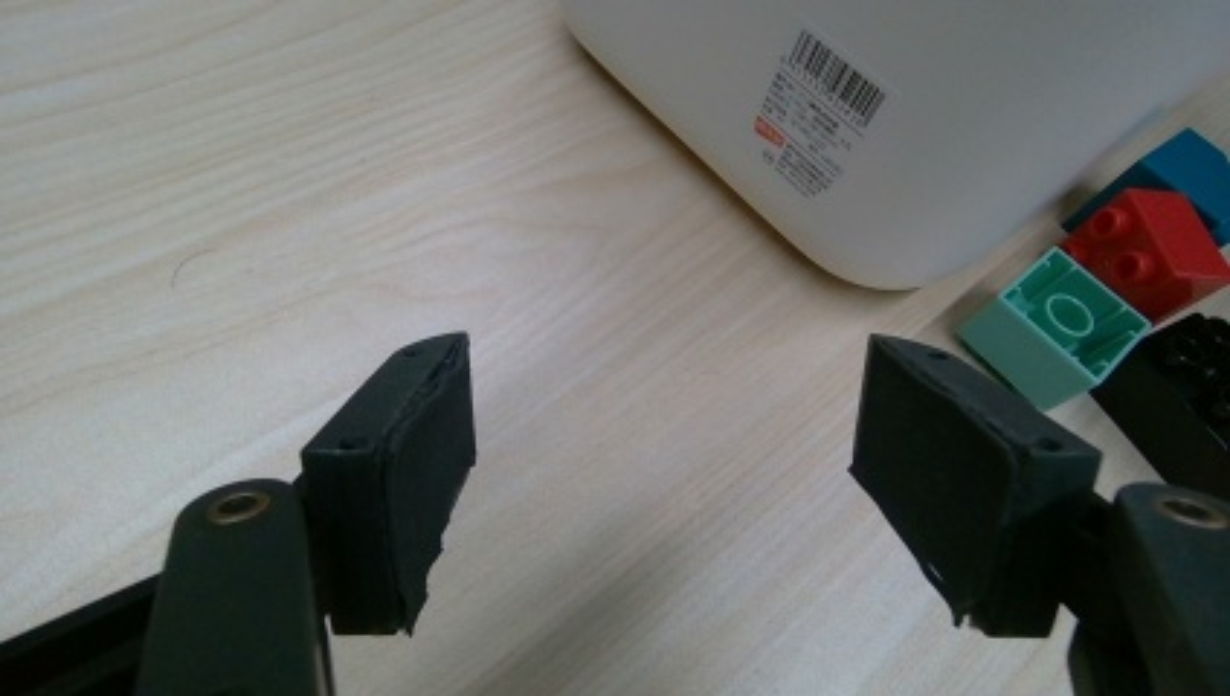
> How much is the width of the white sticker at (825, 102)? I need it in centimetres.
roughly 2.5 centimetres
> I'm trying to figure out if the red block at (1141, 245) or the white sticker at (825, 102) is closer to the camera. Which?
the white sticker
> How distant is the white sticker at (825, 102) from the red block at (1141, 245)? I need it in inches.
roughly 4.2 inches
